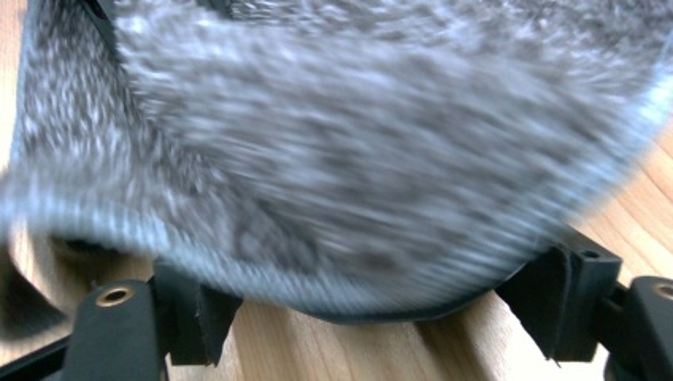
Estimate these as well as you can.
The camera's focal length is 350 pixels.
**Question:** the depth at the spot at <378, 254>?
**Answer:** It's 7.5 centimeters away.

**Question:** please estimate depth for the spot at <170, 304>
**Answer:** 6.5 centimeters from the camera.

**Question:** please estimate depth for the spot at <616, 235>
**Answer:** It's roughly 10.9 centimeters from the lens.

